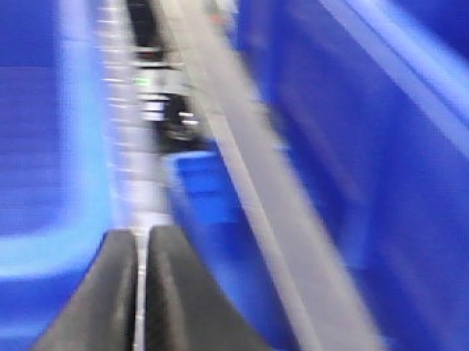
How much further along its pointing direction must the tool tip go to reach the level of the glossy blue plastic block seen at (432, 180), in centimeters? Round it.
16 cm.

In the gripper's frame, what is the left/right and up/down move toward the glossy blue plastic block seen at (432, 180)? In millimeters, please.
Right by 131 mm, then down by 65 mm.

